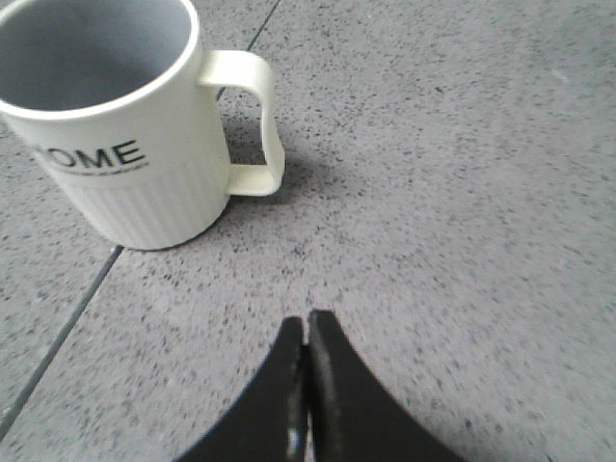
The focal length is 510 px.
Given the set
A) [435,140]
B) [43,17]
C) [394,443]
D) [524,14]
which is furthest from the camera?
[524,14]

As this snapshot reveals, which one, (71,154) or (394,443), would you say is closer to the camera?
(394,443)

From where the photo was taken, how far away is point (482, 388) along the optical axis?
7.79 inches

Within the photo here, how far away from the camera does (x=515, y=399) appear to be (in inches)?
7.67

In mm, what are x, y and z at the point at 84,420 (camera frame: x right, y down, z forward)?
(-86, 73, 201)

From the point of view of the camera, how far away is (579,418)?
190mm

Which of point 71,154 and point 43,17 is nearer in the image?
point 71,154

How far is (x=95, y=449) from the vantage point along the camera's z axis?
19.5cm

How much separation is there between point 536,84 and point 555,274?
0.12 m

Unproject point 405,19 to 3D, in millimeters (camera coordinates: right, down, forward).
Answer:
(64, -138, 329)

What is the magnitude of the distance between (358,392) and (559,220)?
0.19 metres

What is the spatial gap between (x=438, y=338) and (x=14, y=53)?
19.6 cm

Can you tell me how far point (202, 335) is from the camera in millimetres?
217

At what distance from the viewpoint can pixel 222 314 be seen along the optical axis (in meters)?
0.22

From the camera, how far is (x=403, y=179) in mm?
257

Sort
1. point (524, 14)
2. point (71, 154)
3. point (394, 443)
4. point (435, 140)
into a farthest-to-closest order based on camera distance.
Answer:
1. point (524, 14)
2. point (435, 140)
3. point (71, 154)
4. point (394, 443)

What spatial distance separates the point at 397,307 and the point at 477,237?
5.3 centimetres

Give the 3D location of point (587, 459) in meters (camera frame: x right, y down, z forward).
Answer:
(0.098, 0.080, 0.182)

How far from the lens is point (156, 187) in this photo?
195mm

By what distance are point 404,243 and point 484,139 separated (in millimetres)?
79

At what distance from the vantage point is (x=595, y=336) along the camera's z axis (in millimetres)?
206

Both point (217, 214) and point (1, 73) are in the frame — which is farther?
point (217, 214)

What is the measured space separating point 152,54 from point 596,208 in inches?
8.30
